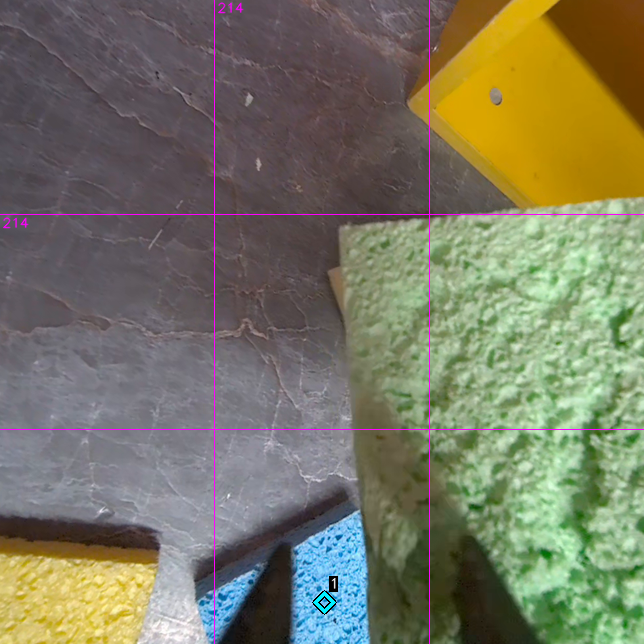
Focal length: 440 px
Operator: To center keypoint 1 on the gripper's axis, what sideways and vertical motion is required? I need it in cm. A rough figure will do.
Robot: Left by 2 cm; down by 11 cm.
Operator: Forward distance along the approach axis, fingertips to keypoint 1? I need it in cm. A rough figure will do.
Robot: About 6 cm.
